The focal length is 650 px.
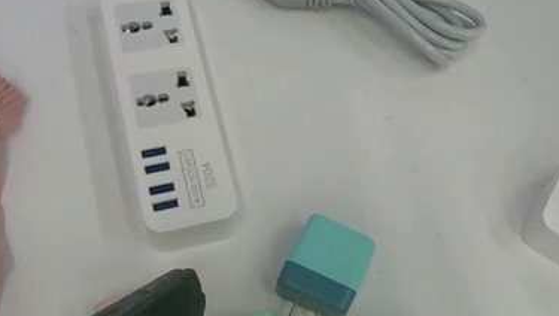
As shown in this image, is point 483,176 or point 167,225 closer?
point 167,225

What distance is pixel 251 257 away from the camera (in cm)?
36.8

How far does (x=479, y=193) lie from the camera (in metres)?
0.391

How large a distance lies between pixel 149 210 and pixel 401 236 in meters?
0.142

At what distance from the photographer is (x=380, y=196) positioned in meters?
0.388

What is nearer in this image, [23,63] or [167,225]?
[167,225]

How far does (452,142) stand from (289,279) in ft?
0.476

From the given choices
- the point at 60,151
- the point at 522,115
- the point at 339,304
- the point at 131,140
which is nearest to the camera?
the point at 339,304

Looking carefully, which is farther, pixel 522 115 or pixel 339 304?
pixel 522 115

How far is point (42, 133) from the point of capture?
1.299 feet

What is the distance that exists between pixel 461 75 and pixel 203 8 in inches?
6.92

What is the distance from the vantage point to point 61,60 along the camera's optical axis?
418 millimetres

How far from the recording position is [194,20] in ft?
1.433

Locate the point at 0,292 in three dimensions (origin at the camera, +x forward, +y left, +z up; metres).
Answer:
(0.355, 0.140, -0.070)

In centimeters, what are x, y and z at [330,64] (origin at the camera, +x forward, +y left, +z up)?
(42.7, -3.4, 6.1)

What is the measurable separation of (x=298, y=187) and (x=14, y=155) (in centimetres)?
15.8

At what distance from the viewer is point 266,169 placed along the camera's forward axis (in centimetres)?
39.2

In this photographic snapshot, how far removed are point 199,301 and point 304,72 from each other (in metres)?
0.284

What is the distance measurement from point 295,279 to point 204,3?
0.662ft

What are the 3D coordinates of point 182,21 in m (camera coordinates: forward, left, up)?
(0.399, 0.054, 0.079)

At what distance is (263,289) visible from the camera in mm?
360

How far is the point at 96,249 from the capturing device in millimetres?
367

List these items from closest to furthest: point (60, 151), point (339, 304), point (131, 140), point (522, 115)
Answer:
point (339, 304) < point (131, 140) < point (60, 151) < point (522, 115)
